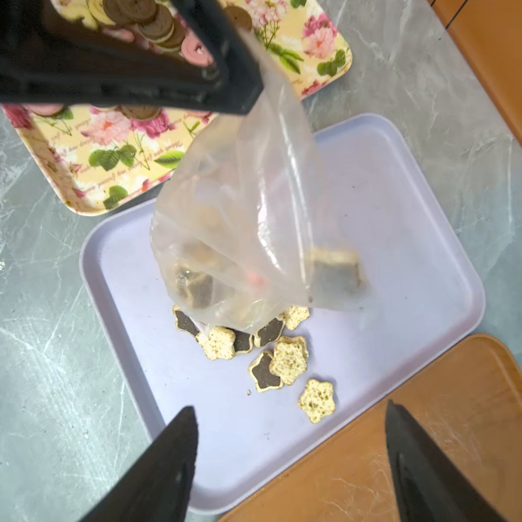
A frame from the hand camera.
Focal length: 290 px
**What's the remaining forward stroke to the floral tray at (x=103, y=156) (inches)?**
7.5in

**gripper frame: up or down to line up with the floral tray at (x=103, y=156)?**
Up

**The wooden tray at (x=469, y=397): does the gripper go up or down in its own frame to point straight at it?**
Down

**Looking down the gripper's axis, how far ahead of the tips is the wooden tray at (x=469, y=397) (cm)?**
12.4cm

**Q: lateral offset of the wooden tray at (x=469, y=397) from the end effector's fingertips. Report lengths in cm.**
Right by 16.0cm

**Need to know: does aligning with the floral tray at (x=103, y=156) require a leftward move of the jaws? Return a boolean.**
True

